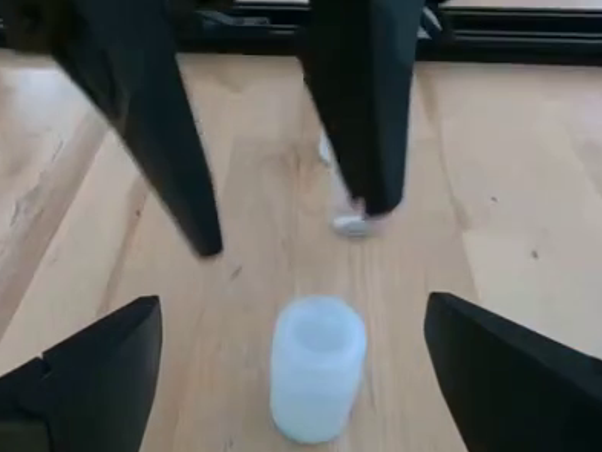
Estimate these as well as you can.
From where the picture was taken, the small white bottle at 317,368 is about 17.0 cm away.
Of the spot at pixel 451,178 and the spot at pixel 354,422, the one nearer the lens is the spot at pixel 354,422.
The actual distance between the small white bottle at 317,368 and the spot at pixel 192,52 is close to 34.5 cm.
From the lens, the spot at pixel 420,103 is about 39.0 cm away.
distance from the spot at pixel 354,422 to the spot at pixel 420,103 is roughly 26.1 cm
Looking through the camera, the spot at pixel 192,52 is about 43.1 cm away.
